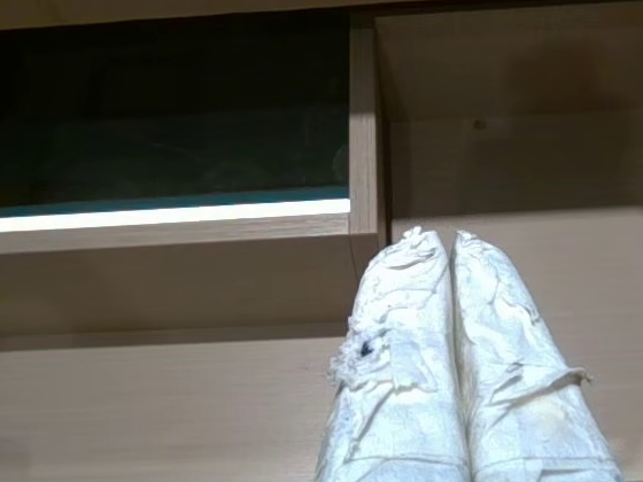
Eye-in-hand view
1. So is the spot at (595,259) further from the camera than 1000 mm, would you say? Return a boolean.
False
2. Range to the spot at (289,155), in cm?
73.2 cm
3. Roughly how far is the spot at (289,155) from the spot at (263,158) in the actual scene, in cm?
2.6 cm
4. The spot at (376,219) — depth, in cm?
48.2 cm
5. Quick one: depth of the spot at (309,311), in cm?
56.4 cm
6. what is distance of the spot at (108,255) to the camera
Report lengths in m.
0.505 m
